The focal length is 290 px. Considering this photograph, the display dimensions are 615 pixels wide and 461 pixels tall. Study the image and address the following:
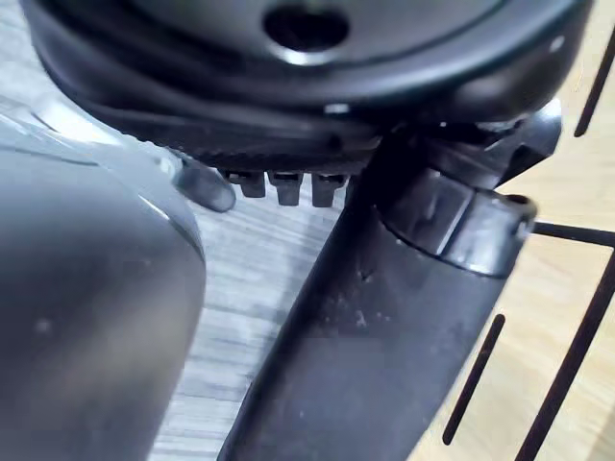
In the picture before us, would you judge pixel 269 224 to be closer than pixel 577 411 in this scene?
No

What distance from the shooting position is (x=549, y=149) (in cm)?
6.5

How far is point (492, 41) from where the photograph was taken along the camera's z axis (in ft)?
0.147

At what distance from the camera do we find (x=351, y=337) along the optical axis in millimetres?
62

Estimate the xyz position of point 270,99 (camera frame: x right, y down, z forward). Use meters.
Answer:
(-0.009, -0.027, 0.053)

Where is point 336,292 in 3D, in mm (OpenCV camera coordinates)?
(4, 10, 63)

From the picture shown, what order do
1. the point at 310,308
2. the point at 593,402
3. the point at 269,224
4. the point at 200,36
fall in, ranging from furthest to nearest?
the point at 269,224, the point at 593,402, the point at 310,308, the point at 200,36

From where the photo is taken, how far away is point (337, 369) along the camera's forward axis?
2.51 inches

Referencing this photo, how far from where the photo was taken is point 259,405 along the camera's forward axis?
0.224ft

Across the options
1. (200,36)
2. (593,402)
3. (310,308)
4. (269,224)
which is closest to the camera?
(200,36)

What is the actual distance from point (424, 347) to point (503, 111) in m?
0.050

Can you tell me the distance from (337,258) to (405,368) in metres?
0.028

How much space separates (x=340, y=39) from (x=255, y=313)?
68.5cm

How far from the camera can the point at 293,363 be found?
0.066 m

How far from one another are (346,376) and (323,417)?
0.037 ft

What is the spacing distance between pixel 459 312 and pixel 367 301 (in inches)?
0.78

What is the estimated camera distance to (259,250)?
0.646 metres

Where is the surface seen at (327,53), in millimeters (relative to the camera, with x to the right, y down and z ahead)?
(1, -32, 47)

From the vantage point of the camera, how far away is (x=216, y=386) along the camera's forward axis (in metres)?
0.708

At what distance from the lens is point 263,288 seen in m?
0.672

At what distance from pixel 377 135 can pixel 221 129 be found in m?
0.033

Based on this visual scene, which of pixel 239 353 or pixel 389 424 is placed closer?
pixel 389 424
